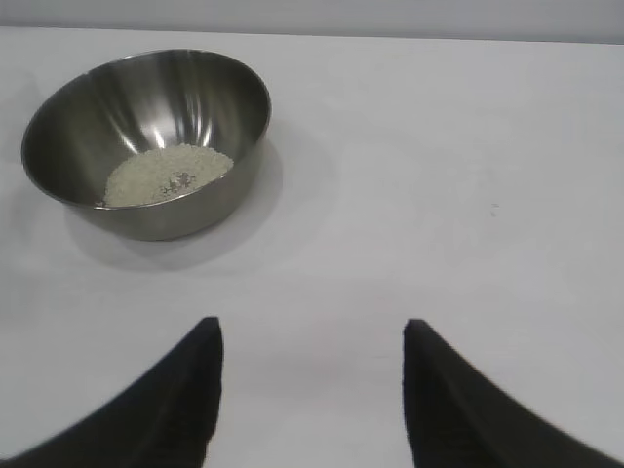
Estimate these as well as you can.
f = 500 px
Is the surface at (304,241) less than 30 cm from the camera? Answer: No
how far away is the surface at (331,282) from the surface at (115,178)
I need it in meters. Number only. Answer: 0.237
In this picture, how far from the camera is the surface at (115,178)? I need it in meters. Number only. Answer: 0.480
